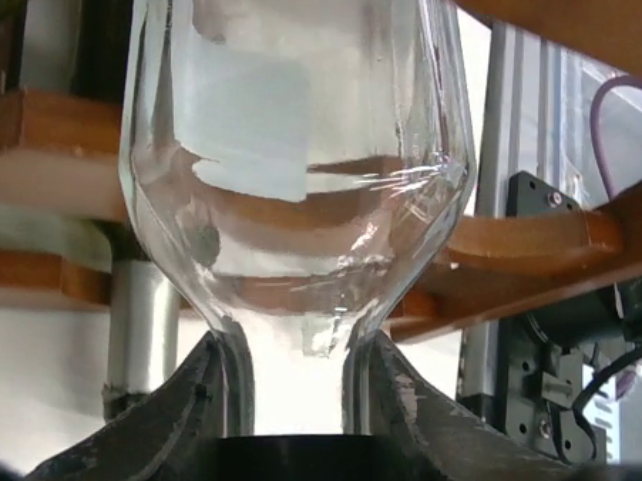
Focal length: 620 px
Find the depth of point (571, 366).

16.2 inches.

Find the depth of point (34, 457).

9.6 inches.

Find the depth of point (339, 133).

4.0 inches.

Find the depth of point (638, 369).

18.2 inches.

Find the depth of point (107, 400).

9.3 inches.

